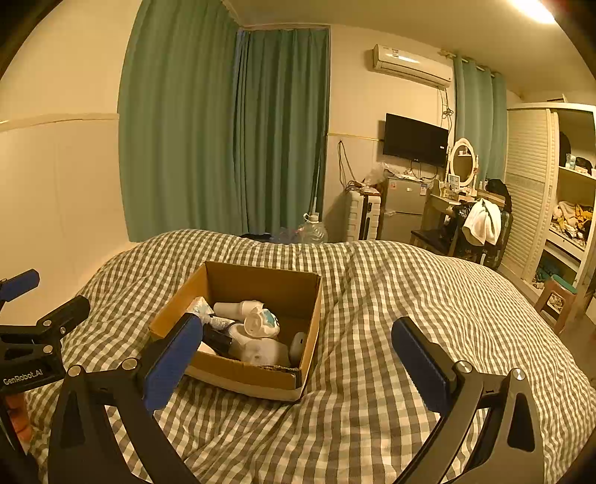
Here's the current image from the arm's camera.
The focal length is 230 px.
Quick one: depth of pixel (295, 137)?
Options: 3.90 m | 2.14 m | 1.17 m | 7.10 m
2.14 m

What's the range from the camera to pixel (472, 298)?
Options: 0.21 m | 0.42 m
0.42 m

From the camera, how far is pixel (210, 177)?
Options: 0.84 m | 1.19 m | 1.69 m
1.69 m

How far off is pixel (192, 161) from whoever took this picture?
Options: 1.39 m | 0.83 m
1.39 m

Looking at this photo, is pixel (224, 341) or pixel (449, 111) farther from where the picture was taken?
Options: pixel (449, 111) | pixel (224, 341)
pixel (449, 111)

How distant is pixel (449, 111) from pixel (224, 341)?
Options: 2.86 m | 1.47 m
2.86 m

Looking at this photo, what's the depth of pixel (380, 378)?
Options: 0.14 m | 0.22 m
0.22 m

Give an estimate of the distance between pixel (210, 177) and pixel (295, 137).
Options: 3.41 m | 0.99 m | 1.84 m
0.99 m

